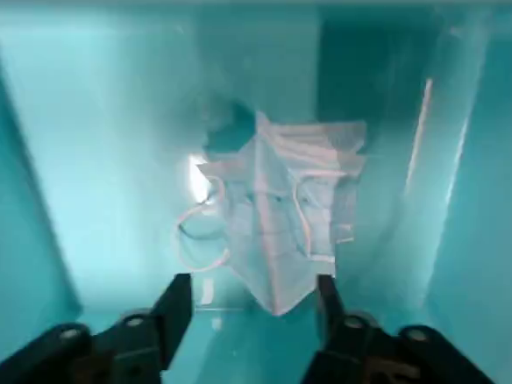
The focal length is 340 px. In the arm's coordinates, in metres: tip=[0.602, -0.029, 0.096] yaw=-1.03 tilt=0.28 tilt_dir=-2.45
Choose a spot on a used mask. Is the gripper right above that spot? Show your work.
Used mask: at (281, 226)
Going straight down, the gripper lands at: (257, 224)
Offset right in the picture ≈ 0.015 m
Offset up in the picture ≈ -0.004 m
Picture right, in the arm's axes = (cos(yaw), sin(yaw)) = (cos(-1.03), sin(-1.03)) = (0.515, -0.857)
Picture up, in the arm's axes = (-sin(yaw), cos(yaw)) = (0.857, 0.515)
Move = offset right * picture right + offset up * picture up = 0.015 * (0.515, -0.857) + (-0.004) * (0.857, 0.515) = (0.004, -0.015) m
Goal = tip + move = (0.602, -0.029) + (0.004, -0.015) = (0.606, -0.044) m
Length of the move = sqrt(0.004^2 + (-0.015)^2) = 0.016 m
Lined up (within 0.02 m)? 0.016 < 0.02, so yes
